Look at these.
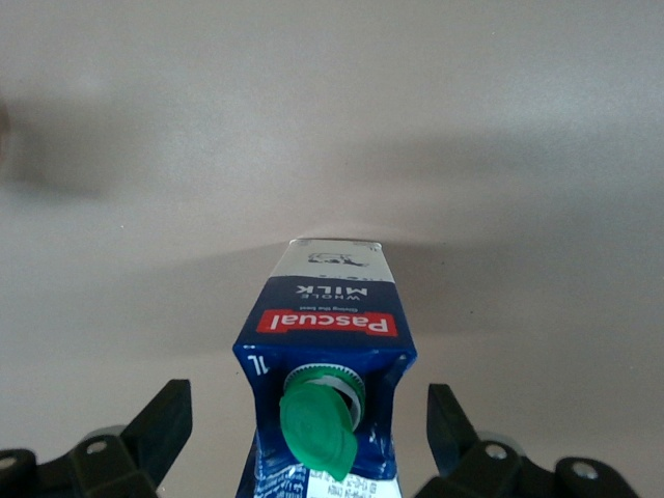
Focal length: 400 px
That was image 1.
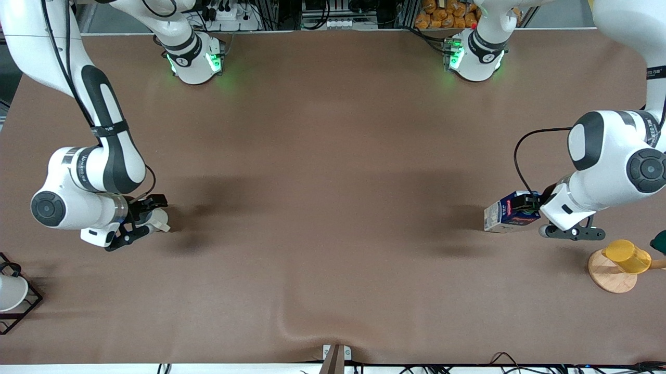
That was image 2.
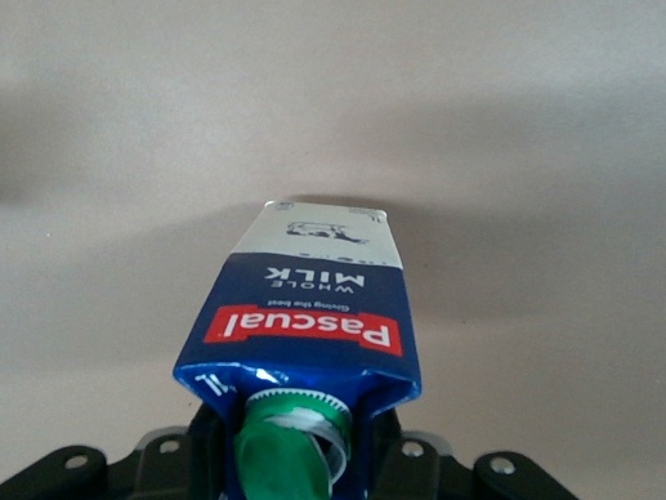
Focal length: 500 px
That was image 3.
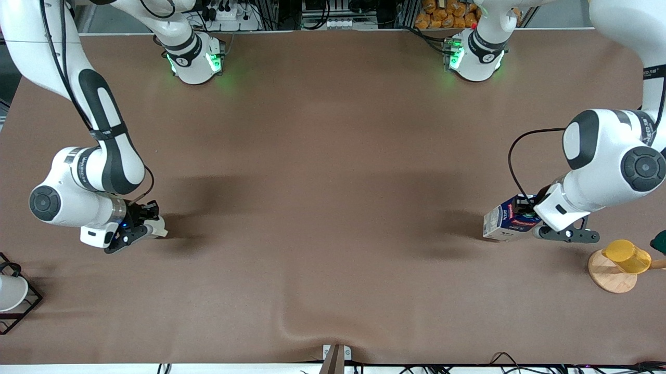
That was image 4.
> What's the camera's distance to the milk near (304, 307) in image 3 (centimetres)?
16.5
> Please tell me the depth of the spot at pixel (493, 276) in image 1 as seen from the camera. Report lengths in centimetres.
33.9
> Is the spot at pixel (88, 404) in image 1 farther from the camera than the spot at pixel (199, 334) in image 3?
yep
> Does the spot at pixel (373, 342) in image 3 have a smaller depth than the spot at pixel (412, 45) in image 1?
yep
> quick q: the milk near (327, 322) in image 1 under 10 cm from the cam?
nope
